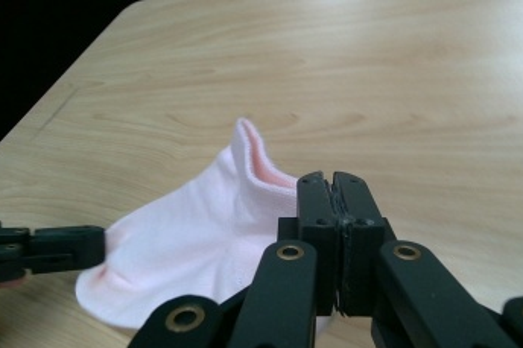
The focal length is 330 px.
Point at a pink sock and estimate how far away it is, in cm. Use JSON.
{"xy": [187, 245], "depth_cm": 19.9}
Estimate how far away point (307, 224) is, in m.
0.082
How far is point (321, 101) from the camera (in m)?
0.237
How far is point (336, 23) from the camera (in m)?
0.284
